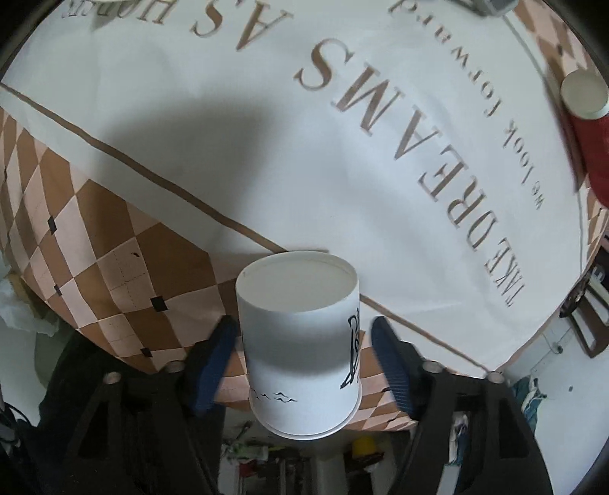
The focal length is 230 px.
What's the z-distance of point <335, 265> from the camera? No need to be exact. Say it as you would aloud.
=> Ninety-seven millimetres.
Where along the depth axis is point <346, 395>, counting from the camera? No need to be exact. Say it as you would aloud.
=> Ninety-four millimetres.
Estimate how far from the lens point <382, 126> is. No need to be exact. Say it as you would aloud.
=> Seventy-six millimetres.
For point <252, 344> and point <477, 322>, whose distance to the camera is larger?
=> Point <477, 322>.
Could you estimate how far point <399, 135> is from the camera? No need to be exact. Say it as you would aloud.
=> Seventy-seven millimetres.
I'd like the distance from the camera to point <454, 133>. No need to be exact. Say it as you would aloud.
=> Seventy-five millimetres.
